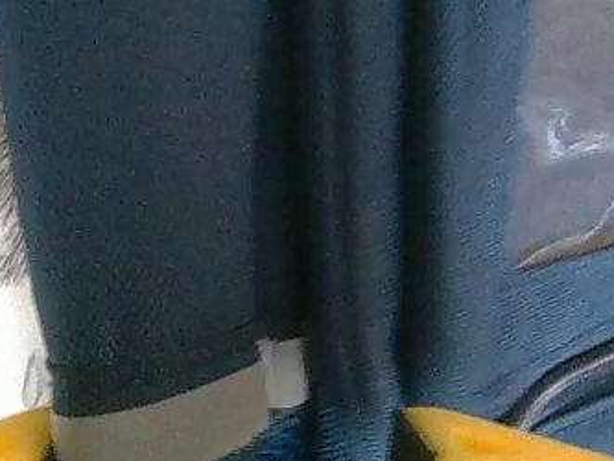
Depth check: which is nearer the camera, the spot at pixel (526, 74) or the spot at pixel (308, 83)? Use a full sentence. Looking at the spot at pixel (526, 74) and the spot at pixel (308, 83), what sits nearer the lens is the spot at pixel (308, 83).
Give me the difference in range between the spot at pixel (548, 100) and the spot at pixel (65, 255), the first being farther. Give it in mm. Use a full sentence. With the spot at pixel (65, 255) set to zero depth, the spot at pixel (548, 100) sits at 142 mm.
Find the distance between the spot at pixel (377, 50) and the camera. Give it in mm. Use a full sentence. The camera is separated from the spot at pixel (377, 50) by 164 mm.
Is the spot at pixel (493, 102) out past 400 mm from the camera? No
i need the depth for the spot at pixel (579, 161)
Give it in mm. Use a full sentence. The distance between the lens and the spot at pixel (579, 161) is 242 mm.
